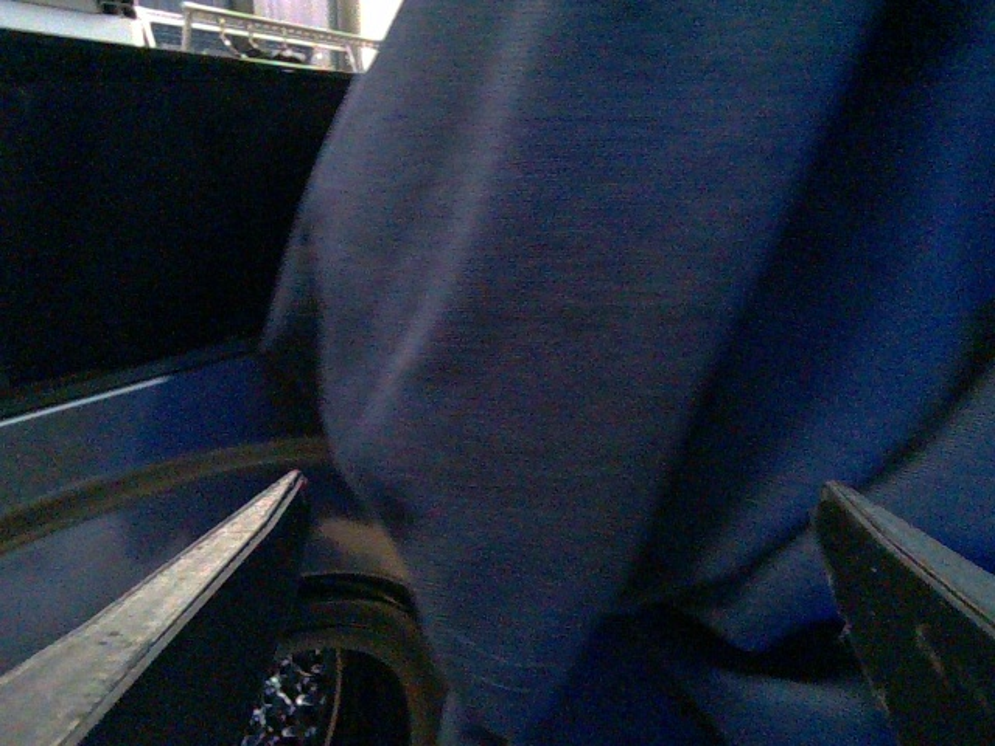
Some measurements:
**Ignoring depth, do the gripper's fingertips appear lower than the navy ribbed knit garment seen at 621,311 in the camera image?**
Yes.

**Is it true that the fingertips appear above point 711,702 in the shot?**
Yes.

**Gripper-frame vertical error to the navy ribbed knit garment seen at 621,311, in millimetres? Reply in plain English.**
The TCP, moving up or down in the gripper's frame to center on the navy ribbed knit garment seen at 621,311, needs to go 30 millimetres up.

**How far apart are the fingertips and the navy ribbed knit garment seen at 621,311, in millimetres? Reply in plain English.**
The straight-line distance between the gripper tips and the navy ribbed knit garment seen at 621,311 is 32 millimetres.

